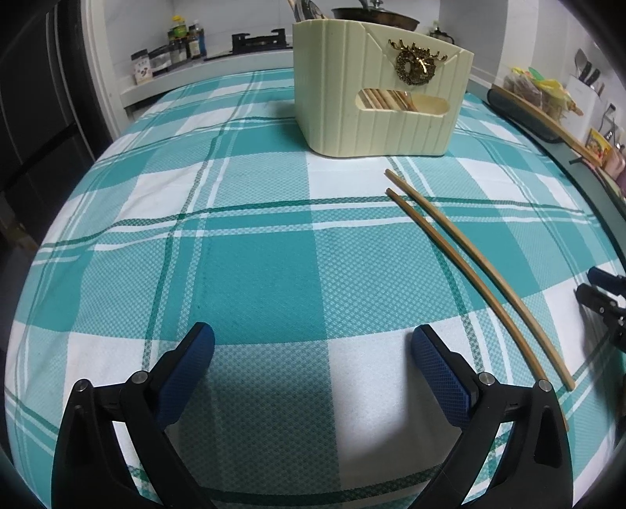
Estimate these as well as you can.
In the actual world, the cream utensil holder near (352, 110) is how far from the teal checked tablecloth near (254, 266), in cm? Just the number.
14.2
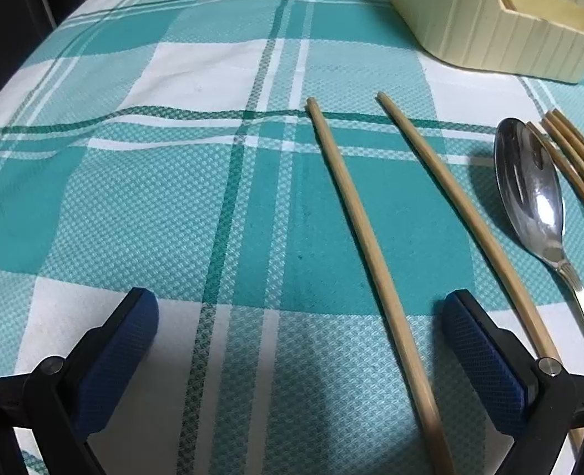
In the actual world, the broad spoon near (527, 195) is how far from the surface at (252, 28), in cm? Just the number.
19.8
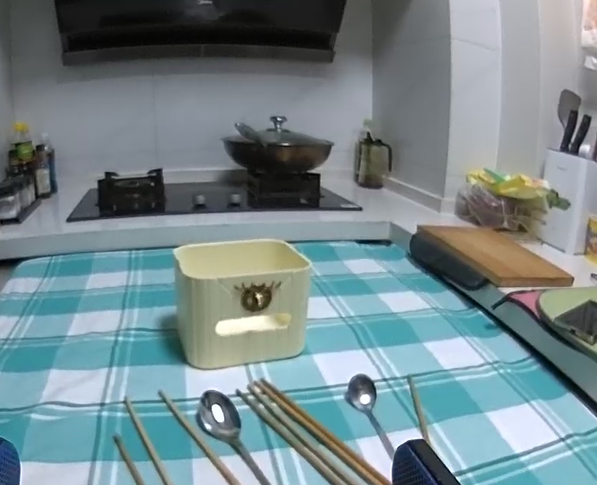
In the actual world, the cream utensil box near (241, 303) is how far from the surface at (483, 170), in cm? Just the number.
99.3
